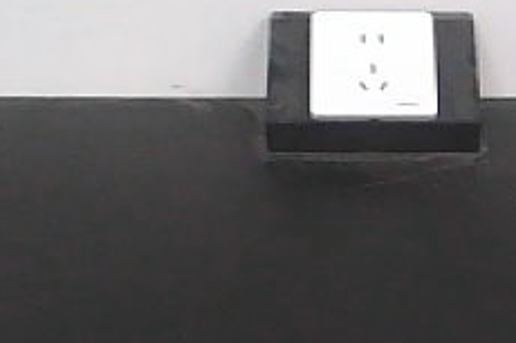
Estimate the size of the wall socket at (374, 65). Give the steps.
Physical size ~ 8.6 cm
Edges: (310, 65), (436, 65)
Size in pixels = 436 - 310 = 126 px
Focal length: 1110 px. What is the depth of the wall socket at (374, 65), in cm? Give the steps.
Depth = focal length * physical size / size in pixels = 1110 * 8.6 / 126 = 75.8 cm
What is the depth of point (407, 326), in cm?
59.1
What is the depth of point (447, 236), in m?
0.67
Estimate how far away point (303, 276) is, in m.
0.63
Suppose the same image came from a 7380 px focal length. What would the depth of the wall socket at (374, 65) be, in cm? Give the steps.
Depth = focal length * physical size / size in pixels = 7380 * 8.6 / 126 = 503.7 cm
